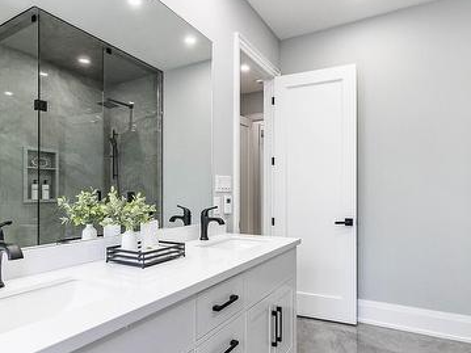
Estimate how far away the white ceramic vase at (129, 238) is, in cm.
139.1
